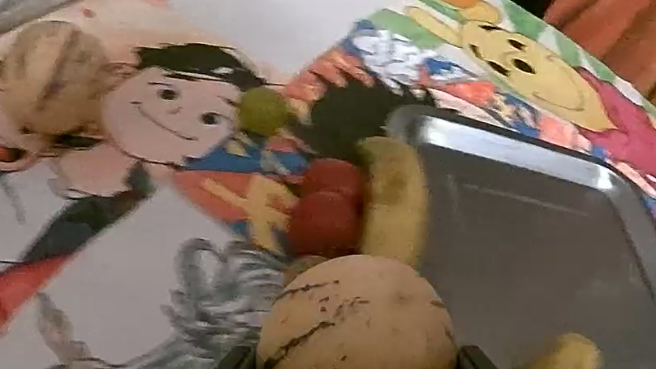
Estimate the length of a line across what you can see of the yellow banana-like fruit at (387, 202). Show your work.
Real size ≈ 2.9 cm
Opposite edges: (364, 202), (428, 203)
Size in pixels = √((428 − 364)² + (203 − 202)²) = 64 px
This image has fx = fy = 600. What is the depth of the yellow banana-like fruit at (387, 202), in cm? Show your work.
Depth = focal length × real size / size in pixels = 600 × 2.9 / 64 = 27.2 cm
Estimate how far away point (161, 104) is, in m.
0.301
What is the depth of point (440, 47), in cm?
49.7
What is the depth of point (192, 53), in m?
0.347
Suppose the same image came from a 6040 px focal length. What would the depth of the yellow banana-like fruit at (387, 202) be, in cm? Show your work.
Depth = focal length × real size / size in pixels = 6040 × 2.9 / 64 = 273.7 cm
